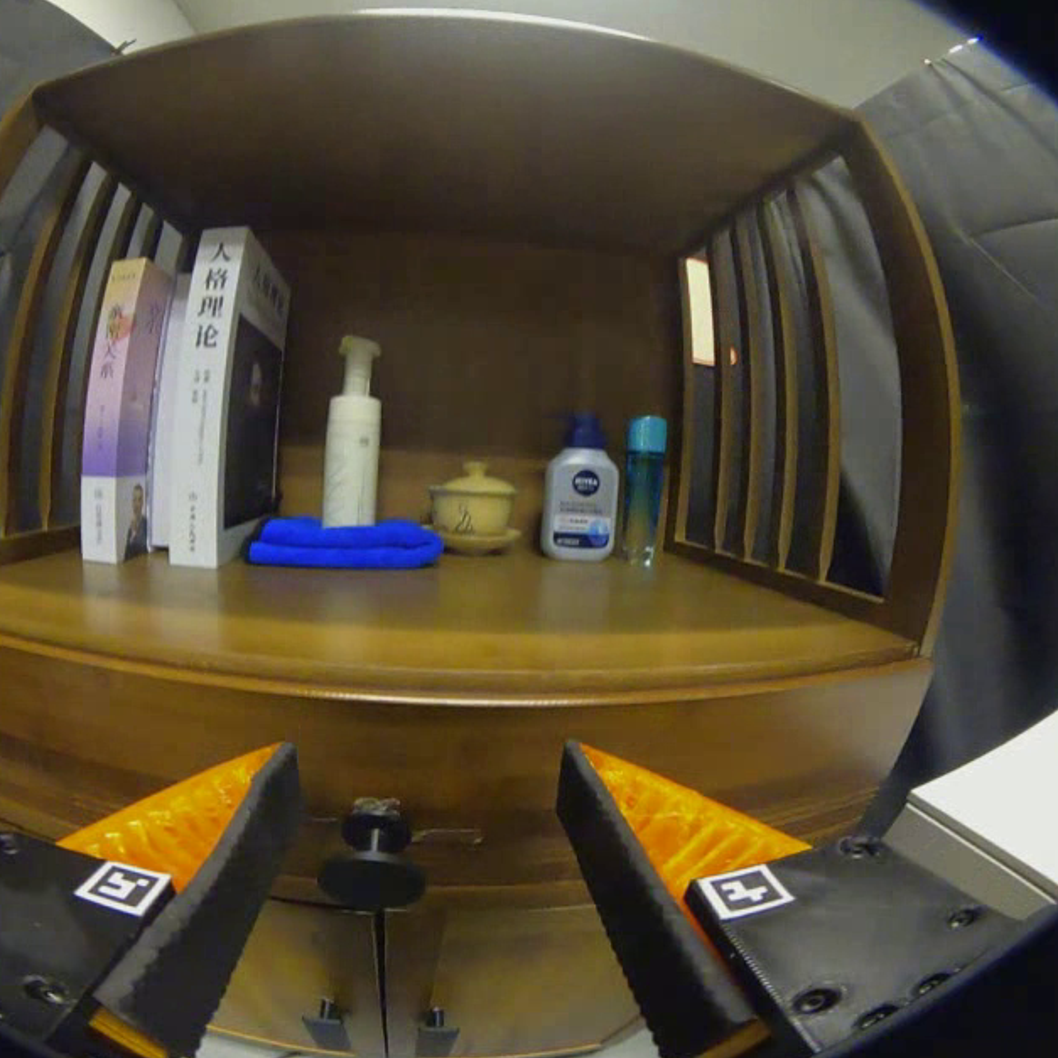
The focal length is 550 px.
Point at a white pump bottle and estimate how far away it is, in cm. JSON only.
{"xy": [351, 439], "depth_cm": 41.6}
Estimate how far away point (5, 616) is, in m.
0.191
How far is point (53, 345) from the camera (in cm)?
29.8
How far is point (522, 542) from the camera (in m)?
0.521
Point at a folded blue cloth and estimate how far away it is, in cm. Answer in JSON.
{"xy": [345, 542], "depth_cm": 36.8}
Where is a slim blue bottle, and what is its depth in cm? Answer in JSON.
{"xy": [647, 486], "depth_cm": 44.7}
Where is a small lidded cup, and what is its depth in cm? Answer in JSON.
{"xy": [473, 510], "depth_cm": 43.6}
